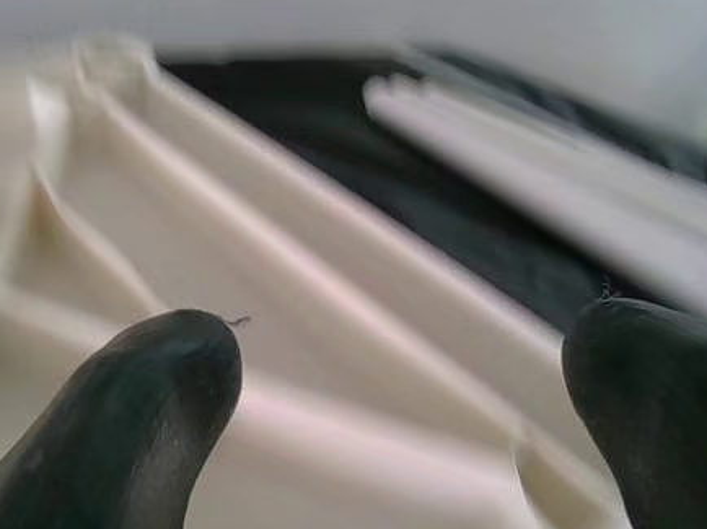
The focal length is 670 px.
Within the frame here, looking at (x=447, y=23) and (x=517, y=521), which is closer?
(x=517, y=521)

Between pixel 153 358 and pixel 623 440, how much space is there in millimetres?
59

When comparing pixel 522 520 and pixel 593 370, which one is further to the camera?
pixel 522 520

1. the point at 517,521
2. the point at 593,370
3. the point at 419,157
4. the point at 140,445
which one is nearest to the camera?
the point at 140,445

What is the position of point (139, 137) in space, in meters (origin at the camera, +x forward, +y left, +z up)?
(0.376, 0.121, 0.071)

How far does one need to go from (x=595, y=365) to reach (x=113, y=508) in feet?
0.214

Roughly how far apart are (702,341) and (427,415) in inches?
5.87

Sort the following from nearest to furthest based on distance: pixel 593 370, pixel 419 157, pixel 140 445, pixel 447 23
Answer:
1. pixel 140 445
2. pixel 593 370
3. pixel 419 157
4. pixel 447 23

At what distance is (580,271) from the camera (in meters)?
0.390

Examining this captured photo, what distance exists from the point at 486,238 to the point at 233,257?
175 mm

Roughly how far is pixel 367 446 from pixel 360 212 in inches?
6.00

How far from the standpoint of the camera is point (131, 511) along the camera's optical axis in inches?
2.41

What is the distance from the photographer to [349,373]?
0.236 m

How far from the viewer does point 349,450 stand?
19.9 cm

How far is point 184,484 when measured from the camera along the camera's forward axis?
0.260 ft

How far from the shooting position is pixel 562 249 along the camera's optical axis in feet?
1.345

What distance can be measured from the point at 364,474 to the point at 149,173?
22.5cm

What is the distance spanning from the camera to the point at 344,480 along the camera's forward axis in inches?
7.47

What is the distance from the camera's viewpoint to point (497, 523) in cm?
18.2

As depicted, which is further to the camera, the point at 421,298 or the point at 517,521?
the point at 421,298

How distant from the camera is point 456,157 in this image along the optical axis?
495 millimetres

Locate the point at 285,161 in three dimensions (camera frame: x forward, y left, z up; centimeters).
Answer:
(35.8, 3.6, 5.5)

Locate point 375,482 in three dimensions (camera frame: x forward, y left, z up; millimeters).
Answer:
(191, -7, -64)
